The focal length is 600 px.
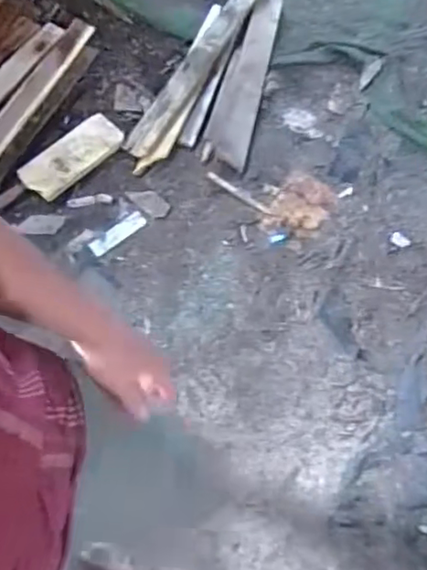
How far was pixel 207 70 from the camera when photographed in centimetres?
176.1

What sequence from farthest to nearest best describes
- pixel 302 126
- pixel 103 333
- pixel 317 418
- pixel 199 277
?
pixel 302 126 → pixel 199 277 → pixel 317 418 → pixel 103 333

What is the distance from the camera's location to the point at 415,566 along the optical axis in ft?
4.027

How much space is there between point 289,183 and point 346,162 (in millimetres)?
182

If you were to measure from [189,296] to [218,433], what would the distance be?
0.332 metres

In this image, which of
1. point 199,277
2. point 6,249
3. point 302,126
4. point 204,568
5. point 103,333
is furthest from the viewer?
point 302,126

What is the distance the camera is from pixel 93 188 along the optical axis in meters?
1.597

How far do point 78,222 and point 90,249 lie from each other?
82 millimetres

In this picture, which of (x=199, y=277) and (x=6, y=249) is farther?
(x=199, y=277)

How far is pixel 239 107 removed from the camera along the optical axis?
5.649 ft

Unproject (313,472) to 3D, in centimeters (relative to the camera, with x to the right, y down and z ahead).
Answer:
(21.4, 39.5, 132.8)

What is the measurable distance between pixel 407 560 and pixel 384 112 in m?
1.140

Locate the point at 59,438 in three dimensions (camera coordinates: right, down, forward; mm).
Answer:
(-140, 137, 569)

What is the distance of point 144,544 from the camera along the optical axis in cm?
126.2

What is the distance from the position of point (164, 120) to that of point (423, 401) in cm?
102.2

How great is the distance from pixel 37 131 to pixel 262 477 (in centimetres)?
111.3

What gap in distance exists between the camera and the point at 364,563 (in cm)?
124.1

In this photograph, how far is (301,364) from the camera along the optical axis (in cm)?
143.8

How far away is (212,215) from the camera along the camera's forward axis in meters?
1.598

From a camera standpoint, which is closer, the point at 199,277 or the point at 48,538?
the point at 48,538

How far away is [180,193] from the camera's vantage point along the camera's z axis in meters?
1.630

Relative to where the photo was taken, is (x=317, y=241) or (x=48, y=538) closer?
(x=48, y=538)

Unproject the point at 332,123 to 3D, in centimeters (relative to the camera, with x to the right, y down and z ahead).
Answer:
(35.3, -48.2, 171.7)
